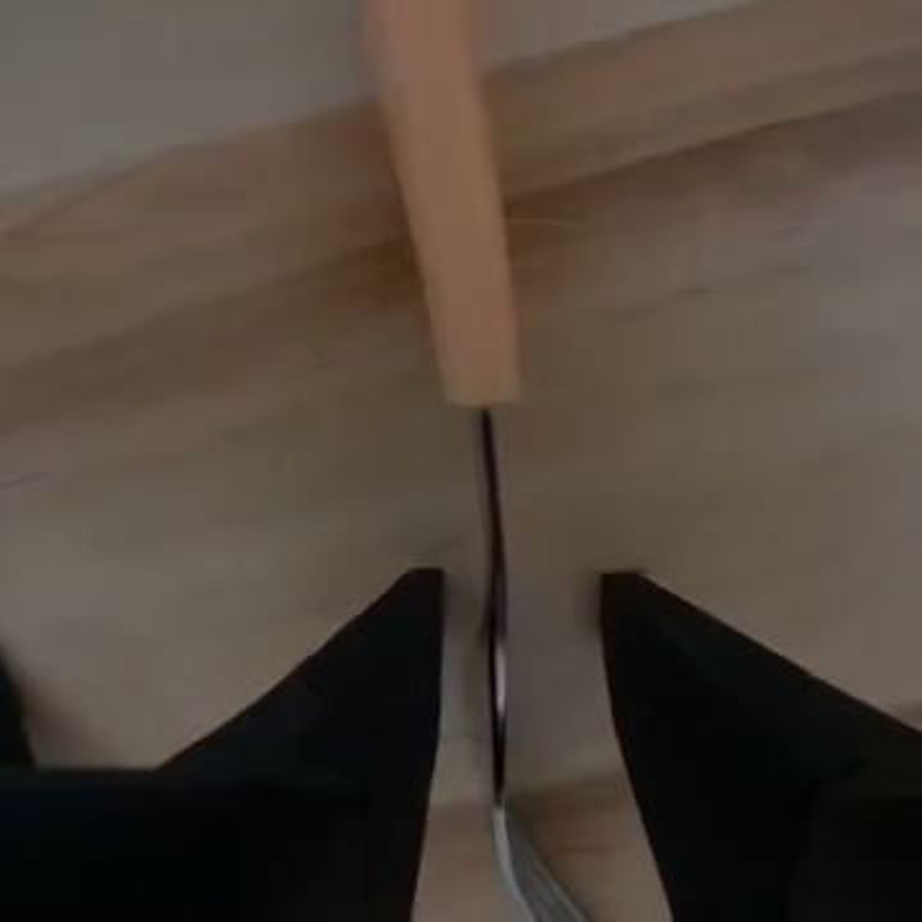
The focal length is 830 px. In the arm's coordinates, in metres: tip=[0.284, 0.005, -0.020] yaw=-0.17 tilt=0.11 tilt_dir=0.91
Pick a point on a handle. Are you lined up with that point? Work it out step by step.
Handle: pixel (426, 65)
Going straight down, the gripper lands at: (532, 613)
Error right in the image ≈ -0.014 m
Error up in the image ≈ 0.064 m
Image right, in the arm's axes = (cos(yaw), sin(yaw)) = (cos(-0.17), sin(-0.17)) = (0.986, -0.169)
Image up, in the arm's axes = (-sin(yaw), cos(yaw)) = (0.169, 0.986)
Move = error right × image right + error up × image up = -0.014 × (0.986, -0.169) + 0.064 × (0.169, 0.986) = (-0.003, 0.065) m
Target = tip + move = (0.284, 0.005) + (-0.003, 0.065) = (0.281, 0.070) m
Distance to move = √((-0.003)² + 0.065²) = 0.065 m
Lined up (within 0.02 m)? 0.065 ≥ 0.02, so no
